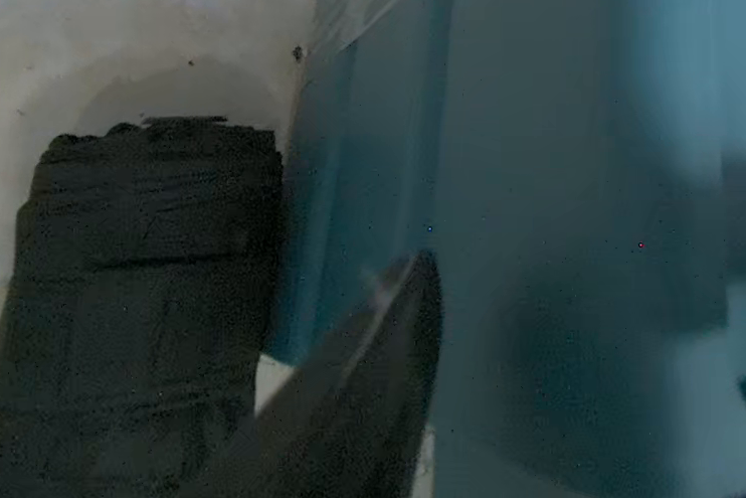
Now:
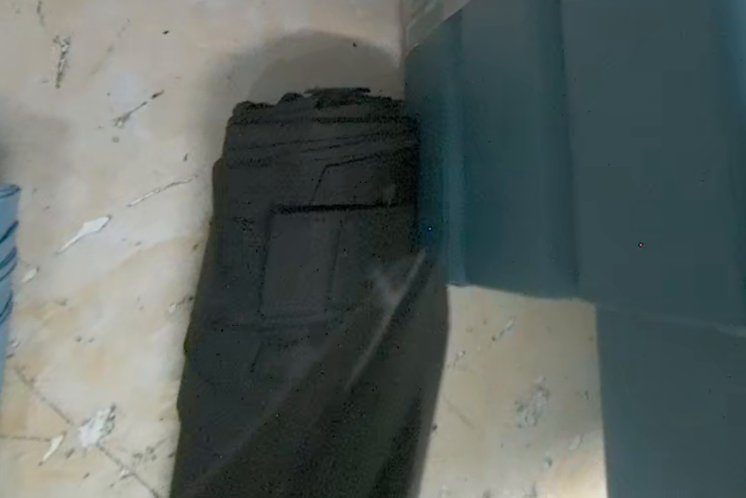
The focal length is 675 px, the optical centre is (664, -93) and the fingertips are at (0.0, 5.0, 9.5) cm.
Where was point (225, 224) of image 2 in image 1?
[25, 287]
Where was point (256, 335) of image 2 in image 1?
[53, 426]
